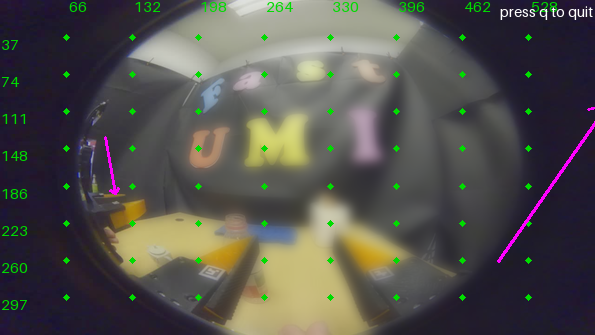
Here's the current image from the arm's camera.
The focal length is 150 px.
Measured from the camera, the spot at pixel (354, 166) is 69.8 cm away.
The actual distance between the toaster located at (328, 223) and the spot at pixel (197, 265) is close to 47.1 cm.
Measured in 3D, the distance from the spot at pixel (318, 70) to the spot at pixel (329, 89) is 27.8 cm.
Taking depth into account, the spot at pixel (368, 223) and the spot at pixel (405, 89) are 100.0 cm apart.
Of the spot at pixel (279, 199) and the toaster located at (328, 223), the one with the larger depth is the spot at pixel (279, 199).
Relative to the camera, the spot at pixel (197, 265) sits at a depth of 6.0 cm.
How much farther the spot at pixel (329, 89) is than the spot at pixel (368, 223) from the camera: 13.9 cm.
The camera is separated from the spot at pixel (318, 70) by 87.9 cm.
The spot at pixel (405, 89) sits 65.2 cm from the camera.
